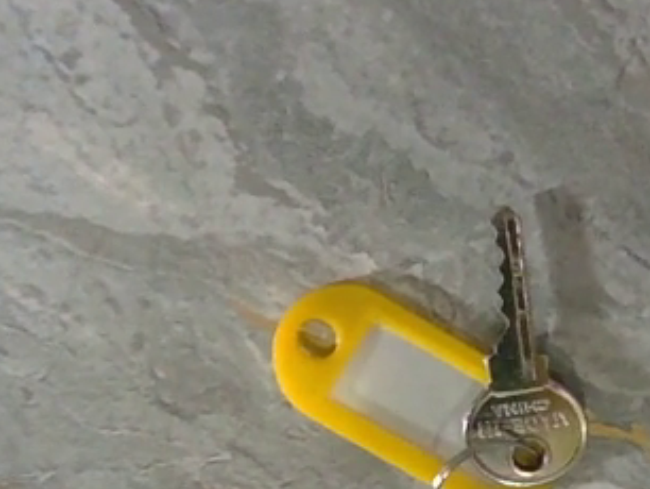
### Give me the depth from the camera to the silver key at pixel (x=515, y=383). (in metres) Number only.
0.120

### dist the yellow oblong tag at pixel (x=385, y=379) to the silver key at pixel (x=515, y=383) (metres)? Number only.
0.020

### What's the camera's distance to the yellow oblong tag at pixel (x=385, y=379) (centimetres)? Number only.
12.6

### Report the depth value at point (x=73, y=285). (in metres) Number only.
0.135

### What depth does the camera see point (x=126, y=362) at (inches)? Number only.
5.4

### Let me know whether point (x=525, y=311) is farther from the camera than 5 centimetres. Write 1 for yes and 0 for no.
1

